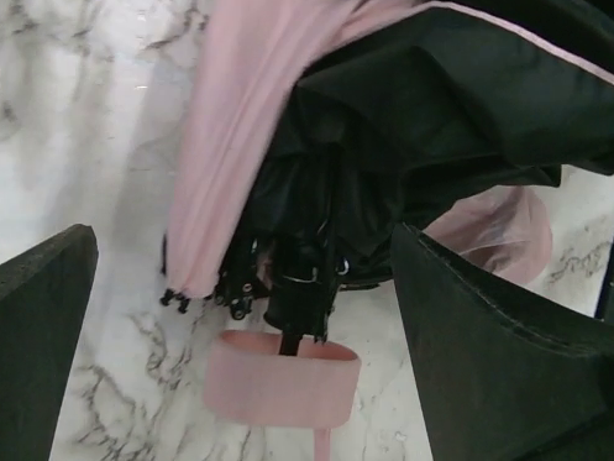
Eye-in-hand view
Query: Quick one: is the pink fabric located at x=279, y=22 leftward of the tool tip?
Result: nope
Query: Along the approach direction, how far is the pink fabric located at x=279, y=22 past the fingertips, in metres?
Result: 0.06 m
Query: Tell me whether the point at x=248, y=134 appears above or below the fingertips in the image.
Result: above
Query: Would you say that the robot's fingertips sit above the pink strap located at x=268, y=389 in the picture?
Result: yep
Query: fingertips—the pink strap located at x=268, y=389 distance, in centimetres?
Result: 6 cm
